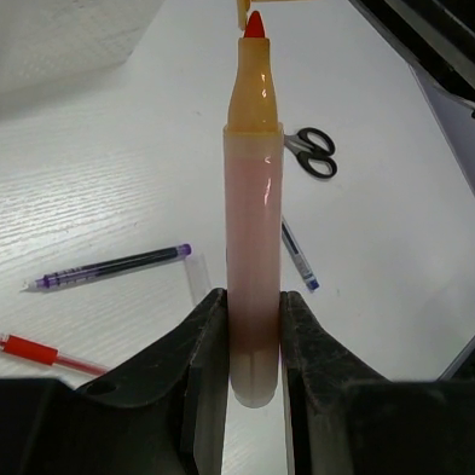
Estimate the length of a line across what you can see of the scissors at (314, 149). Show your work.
True size: about 6.2 cm
Edges: (299, 130), (334, 175)
Size in the image = sqrt((334 - 299)^2 + (175 - 130)^2) = 57 px
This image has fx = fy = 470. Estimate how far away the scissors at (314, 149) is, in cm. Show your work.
Distance from the camera = focal length * true size / size in the image = 470 * 6.2 / 57 = 51.1 cm
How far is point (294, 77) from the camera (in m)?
0.536
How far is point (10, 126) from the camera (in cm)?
32.0
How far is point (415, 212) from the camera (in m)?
0.601
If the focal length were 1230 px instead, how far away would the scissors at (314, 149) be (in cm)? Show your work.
Distance from the camera = focal length * true size / size in the image = 1230 * 6.2 / 57 = 133.8 cm
